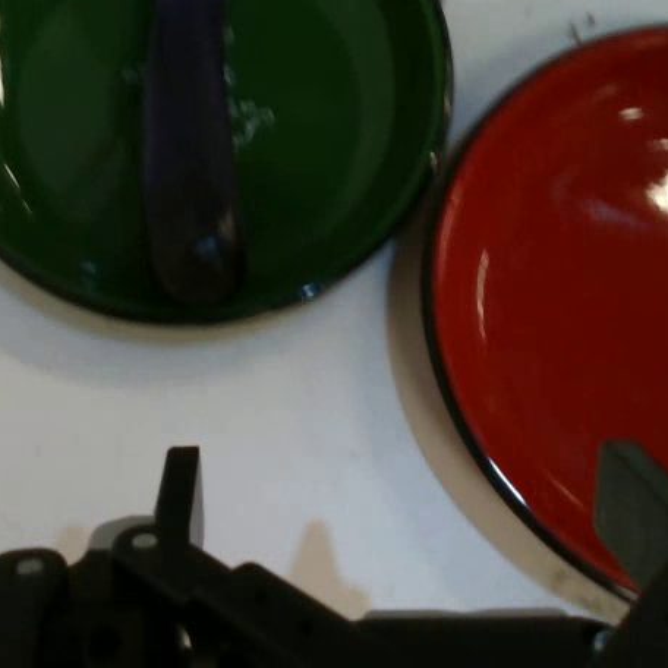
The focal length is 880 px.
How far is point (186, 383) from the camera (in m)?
0.366
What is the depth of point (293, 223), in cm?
38.1
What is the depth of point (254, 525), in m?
0.351
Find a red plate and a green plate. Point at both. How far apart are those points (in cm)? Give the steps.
Red plate: pixel (564, 261), depth: about 37.9 cm
Green plate: pixel (31, 63), depth: about 39.8 cm
Difference in the image plane: about 24.8 cm
Depth difference = 39.8 - 37.9 = 1.9 cm
Total distance = sqrt(difference in the image plane^2 + depth difference^2) = sqrt(24.8^2 + 1.9^2) = 24.9 cm
